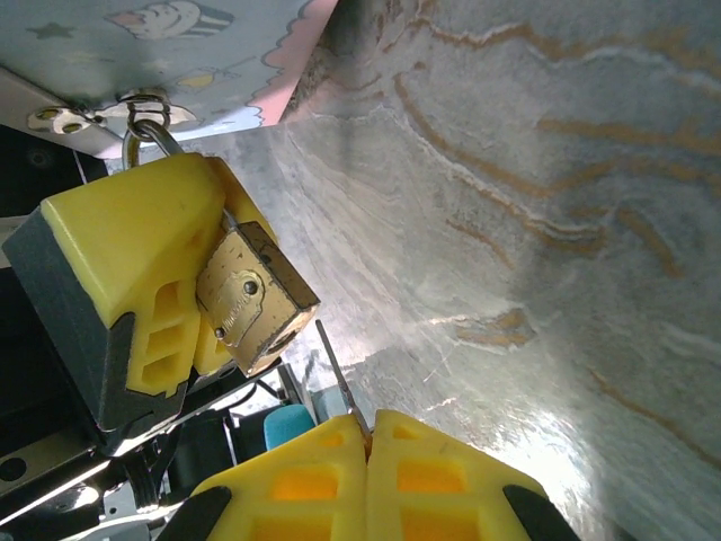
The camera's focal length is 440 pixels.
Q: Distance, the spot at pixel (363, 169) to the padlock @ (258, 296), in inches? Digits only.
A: 1.8
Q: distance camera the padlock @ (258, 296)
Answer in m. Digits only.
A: 0.086
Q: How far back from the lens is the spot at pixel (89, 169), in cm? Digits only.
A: 15.2
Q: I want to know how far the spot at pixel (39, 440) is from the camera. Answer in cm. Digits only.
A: 10.5
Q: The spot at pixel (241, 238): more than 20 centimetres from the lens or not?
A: no
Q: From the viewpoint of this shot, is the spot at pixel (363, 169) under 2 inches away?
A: no
